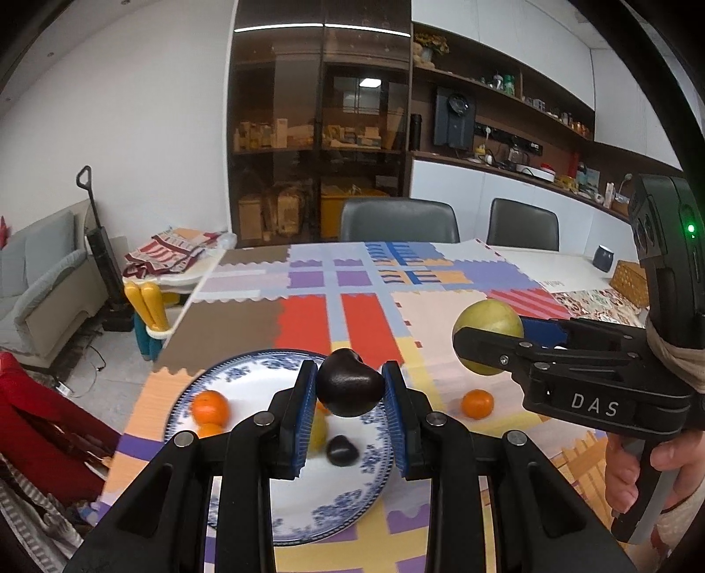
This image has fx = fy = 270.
Between the dark plum at 349,388 and the blue-and-white plate at 265,370, which is further from where the shot was taken? Reply in plain English. Answer: The blue-and-white plate is deeper.
narrower than 4 cm, the dark plum at 349,388? Write 1 for yes and 0 for no. Answer: 1
